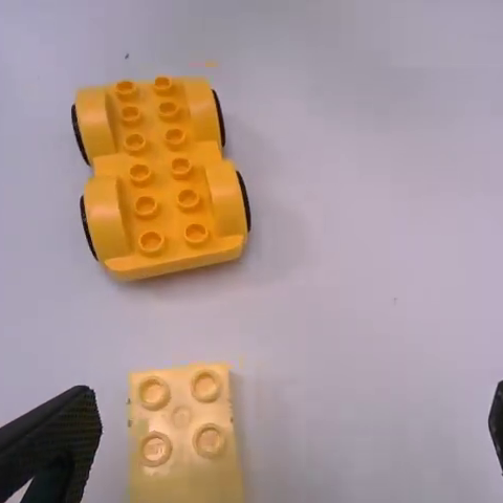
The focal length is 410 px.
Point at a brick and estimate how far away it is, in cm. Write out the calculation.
Location: (182, 439)
Edge pixels: (128, 434), (235, 432)
Apparent size = √((235 - 128)² + (434 - 432)²) = 107 px
True size ≈ 3.2 cm
Depth = focal length · true size / apparent size = 410 · 3.2 / 107 = 12.3 cm
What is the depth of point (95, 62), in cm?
21.8
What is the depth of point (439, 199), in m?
0.206
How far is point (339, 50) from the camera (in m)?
0.248
